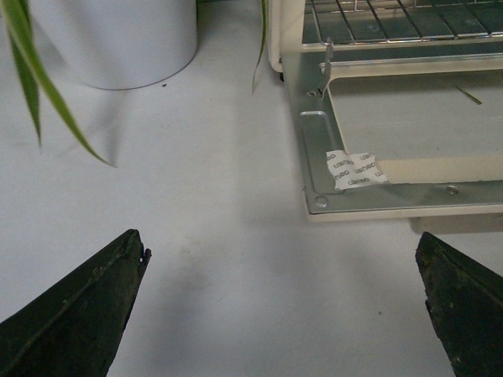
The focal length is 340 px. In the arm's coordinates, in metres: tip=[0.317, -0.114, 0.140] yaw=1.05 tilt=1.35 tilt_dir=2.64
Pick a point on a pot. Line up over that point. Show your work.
Pot: at (117, 24)
Going straight down, the gripper lands at: (271, 366)
Error right in the image ~ -0.113 m
Error up in the image ~ 0.227 m
Image right, in the arm's axes = (cos(yaw), sin(yaw)) = (cos(1.05), sin(1.05)) = (0.498, 0.867)
Image up, in the arm's axes = (-sin(yaw), cos(yaw)) = (-0.867, 0.498)
Move = error right * image right + error up * image up = -0.113 * (0.498, 0.867) + 0.227 * (-0.867, 0.498) = (-0.253, 0.015) m
Target = tip + move = (0.317, -0.114) + (-0.253, 0.015) = (0.064, -0.099) m
Distance to move = sqrt((-0.253)**2 + 0.015**2) = 0.253 m
Lined up to begin with (within 0.02 m)? 0.253 >= 0.02, so no
